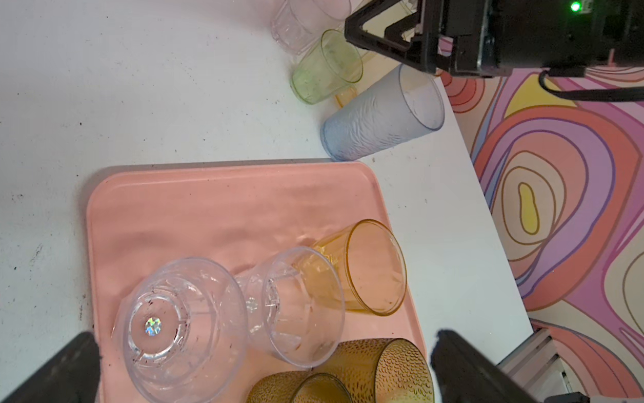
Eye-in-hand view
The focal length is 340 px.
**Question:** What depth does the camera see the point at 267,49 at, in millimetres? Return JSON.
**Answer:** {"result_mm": 458}

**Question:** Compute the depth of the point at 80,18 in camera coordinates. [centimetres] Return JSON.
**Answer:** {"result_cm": 29.1}

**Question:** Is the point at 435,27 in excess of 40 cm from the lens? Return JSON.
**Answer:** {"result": false}

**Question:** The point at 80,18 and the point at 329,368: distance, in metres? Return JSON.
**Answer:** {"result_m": 0.400}

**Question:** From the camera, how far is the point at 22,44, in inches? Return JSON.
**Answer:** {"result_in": 9.9}

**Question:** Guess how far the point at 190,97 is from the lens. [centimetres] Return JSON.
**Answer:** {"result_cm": 35.7}

